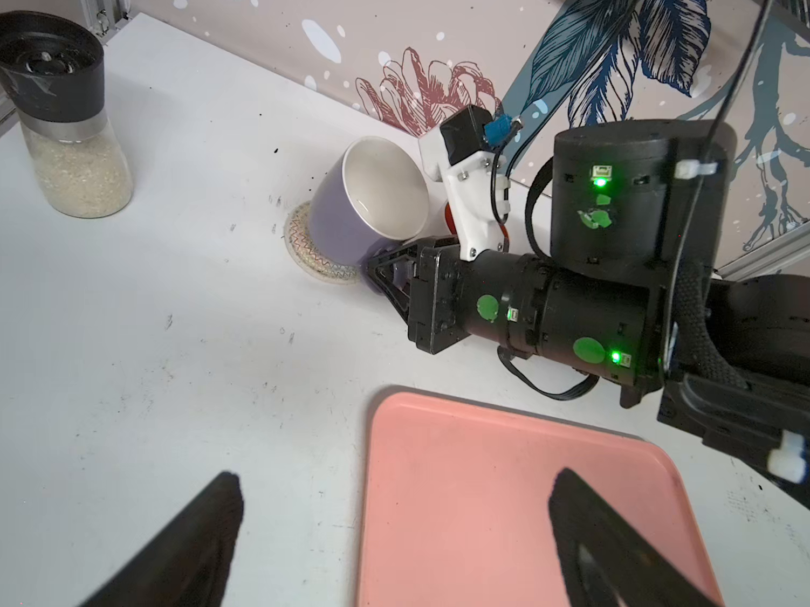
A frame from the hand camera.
1. Looking at this frame, should the TCP go left to align with the lavender ceramic mug?
Yes
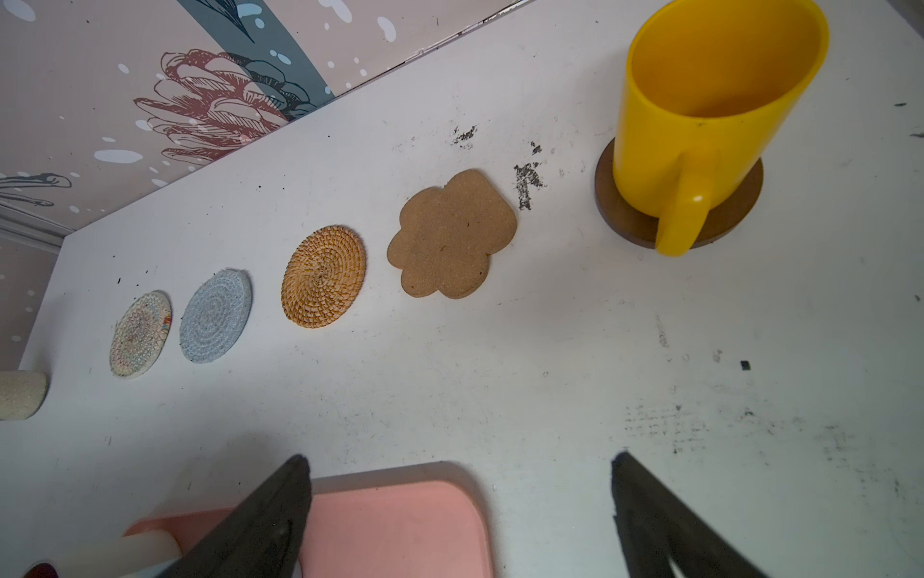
2. Looking at this frame, should the TCP go left to align with the dark brown coaster seen at (636, 227)?
No
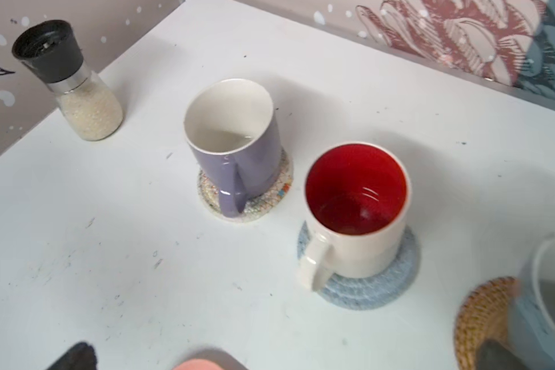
3. Looking at this frame, should the TCP go left to align with the grey-blue woven coaster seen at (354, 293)?
No
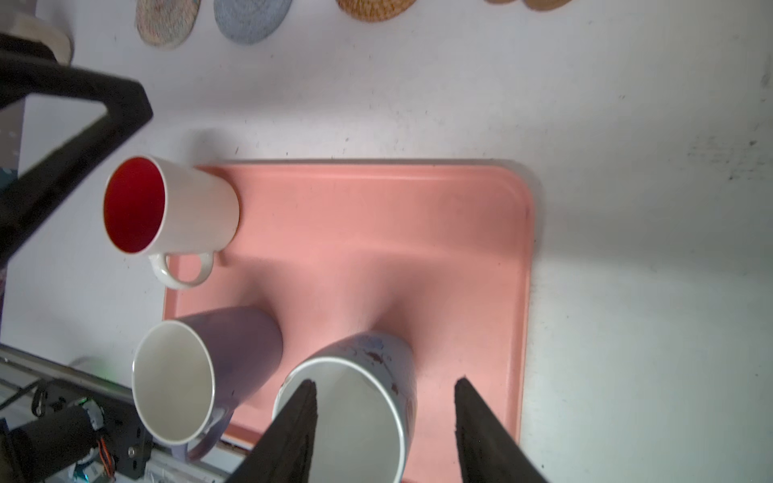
4. Looking at this frame, should the TCP go left to align with the white mug seen at (170, 208)?
Yes
